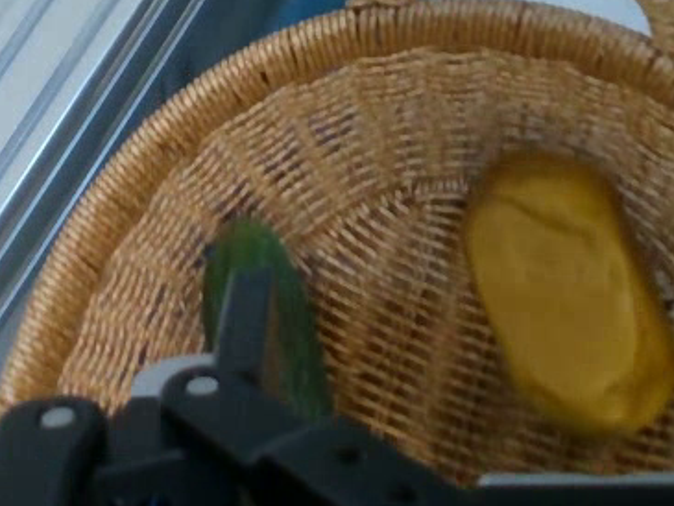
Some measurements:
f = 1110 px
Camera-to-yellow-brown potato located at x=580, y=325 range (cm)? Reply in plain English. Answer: Approximately 32.1 centimeters.
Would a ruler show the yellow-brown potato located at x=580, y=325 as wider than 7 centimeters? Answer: no
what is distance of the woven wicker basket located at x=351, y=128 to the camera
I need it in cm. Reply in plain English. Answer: That's 39.3 centimeters.
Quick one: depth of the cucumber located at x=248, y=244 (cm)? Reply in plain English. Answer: Around 38.1 centimeters.
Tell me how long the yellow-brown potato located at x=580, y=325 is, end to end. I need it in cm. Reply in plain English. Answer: around 8.8 centimeters
